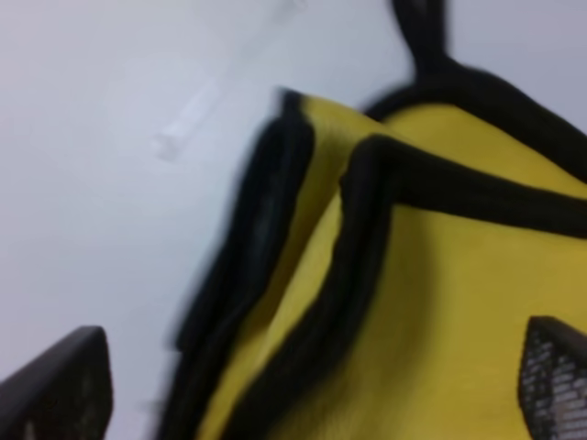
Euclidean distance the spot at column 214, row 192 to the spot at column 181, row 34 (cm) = 7
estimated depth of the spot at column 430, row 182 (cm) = 20
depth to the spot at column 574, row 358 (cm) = 10
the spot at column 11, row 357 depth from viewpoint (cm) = 23
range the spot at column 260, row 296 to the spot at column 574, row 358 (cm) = 12
